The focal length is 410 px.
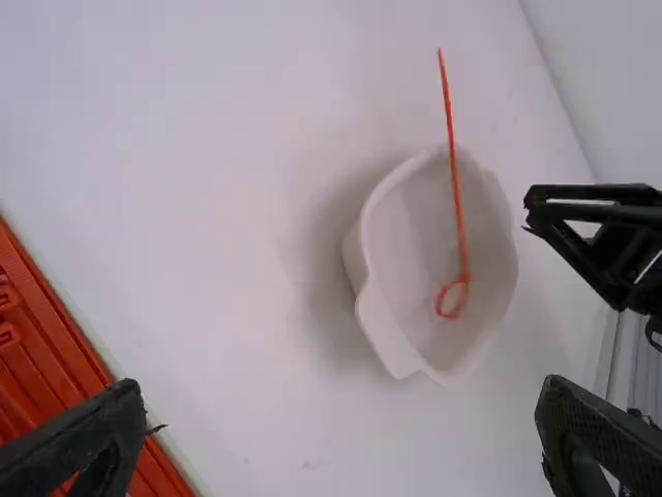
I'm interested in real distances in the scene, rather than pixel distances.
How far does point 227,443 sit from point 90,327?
84mm

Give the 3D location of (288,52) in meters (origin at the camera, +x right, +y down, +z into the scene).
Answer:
(-0.038, -0.145, 0.291)

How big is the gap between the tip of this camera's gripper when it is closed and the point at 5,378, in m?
0.123

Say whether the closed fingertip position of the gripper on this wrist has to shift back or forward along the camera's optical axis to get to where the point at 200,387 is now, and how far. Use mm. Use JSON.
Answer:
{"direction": "forward", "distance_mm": 100}

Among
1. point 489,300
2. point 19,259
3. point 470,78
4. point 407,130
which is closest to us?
point 19,259

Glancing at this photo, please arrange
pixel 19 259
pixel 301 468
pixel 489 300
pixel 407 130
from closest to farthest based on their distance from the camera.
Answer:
pixel 19 259 → pixel 301 468 → pixel 489 300 → pixel 407 130

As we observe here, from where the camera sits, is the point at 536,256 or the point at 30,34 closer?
the point at 30,34

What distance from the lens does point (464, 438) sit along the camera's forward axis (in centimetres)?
32.6

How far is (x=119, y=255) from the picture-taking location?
18.3 cm

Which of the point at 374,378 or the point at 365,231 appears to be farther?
the point at 374,378

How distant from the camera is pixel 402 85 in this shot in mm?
386

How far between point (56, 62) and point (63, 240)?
8.5 cm

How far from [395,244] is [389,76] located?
16.8cm

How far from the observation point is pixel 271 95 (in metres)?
0.270

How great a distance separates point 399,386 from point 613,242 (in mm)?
169

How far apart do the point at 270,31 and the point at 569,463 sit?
0.981ft

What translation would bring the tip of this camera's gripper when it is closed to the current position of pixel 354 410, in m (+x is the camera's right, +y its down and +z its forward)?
(0.009, 0.066, 0.161)

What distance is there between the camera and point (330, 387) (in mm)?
247

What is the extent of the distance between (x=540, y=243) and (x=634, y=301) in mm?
302

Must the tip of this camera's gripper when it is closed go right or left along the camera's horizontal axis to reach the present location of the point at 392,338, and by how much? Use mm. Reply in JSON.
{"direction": "right", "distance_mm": 30}

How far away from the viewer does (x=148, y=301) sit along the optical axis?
0.187 m

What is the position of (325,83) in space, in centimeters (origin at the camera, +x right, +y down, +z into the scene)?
(-1.1, -13.0, 31.0)

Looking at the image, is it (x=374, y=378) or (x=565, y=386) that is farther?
(x=374, y=378)

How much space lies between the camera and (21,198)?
0.535 feet

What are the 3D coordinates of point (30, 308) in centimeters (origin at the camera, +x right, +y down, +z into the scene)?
(-11.2, 2.0, 14.5)

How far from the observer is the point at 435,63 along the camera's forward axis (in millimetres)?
444

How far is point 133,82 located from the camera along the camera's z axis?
20.8 centimetres
